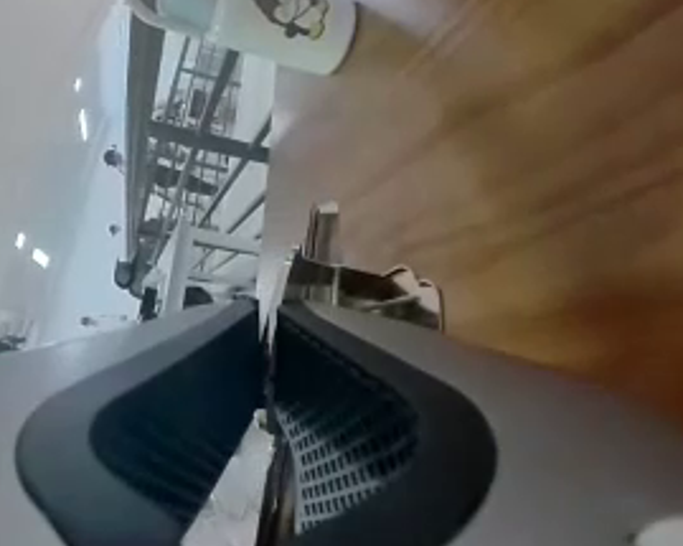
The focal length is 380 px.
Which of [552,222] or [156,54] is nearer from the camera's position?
[552,222]

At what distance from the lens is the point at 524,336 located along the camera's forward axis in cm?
15.6

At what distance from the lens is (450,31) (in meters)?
0.19

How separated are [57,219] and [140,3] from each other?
4.16m

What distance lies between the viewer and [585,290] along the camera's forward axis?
13.4 centimetres

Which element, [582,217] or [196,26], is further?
[196,26]

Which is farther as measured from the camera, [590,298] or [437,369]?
[590,298]

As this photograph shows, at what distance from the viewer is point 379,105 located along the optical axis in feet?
0.86

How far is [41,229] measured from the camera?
3.28m

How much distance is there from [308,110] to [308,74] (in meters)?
0.05

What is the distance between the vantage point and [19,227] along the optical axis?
2.99 meters

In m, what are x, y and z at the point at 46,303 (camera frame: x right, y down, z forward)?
(-2.888, 0.534, 3.389)

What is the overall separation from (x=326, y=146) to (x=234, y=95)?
14.060 ft

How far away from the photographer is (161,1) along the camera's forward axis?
0.782 ft

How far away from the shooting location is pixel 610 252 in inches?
4.94

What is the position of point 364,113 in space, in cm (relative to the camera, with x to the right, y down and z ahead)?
(2.0, -12.0, 27.9)

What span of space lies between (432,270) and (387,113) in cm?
11.7
